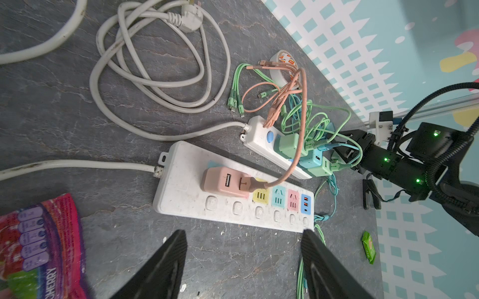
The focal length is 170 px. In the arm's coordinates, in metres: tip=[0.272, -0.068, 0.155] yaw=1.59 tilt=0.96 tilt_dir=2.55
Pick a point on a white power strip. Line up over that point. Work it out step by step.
White power strip: pixel (278, 208)
Going straight down, the gripper lands at: (167, 215)
Gap right in the picture ≈ 0.168 m
Gap up in the picture ≈ 0.001 m
Picture right, in the arm's axes = (cos(yaw), sin(yaw)) = (cos(1.59), sin(1.59)) = (-0.019, 1.000)
Picture up, in the arm's axes = (-sin(yaw), cos(yaw)) = (-1.000, -0.019)
Move = gap right × picture right + gap up × picture up = 0.168 × (-0.019, 1.000) + 0.001 × (-1.000, -0.019) = (-0.004, 0.168) m
New position = tip + move = (0.272, -0.068) + (-0.004, 0.168) = (0.268, 0.100) m
Length of the move = √((-0.004)² + 0.168²) = 0.168 m
Lined up already (within 0.02 m)? 0.168 ≥ 0.02, so no
